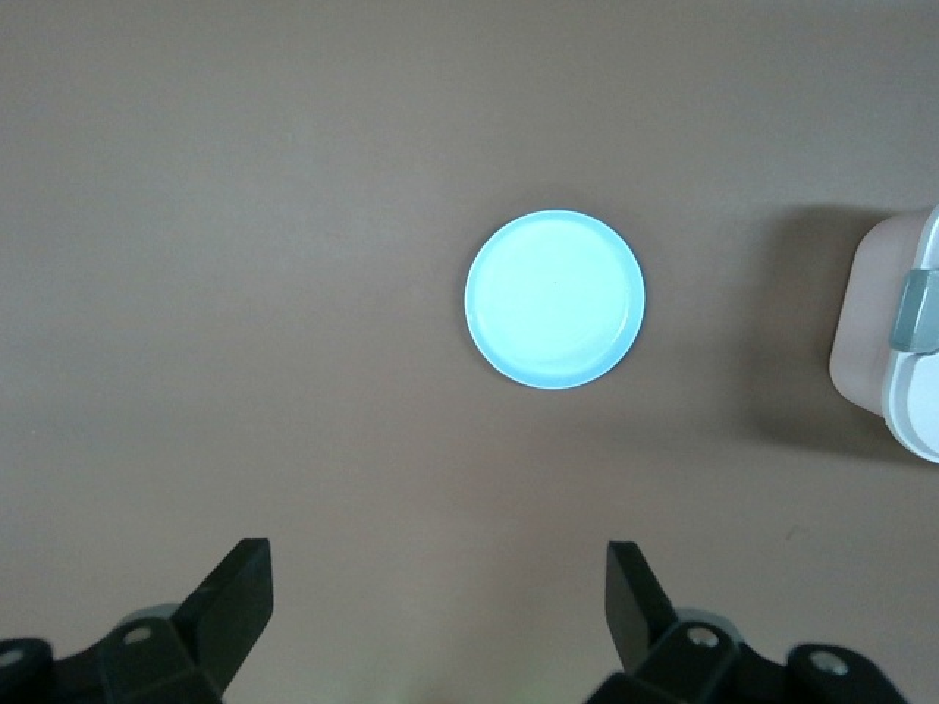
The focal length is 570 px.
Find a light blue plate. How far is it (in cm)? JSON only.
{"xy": [555, 289], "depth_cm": 60.2}
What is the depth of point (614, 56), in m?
0.57
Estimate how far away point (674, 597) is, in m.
0.65
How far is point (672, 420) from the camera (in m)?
0.62
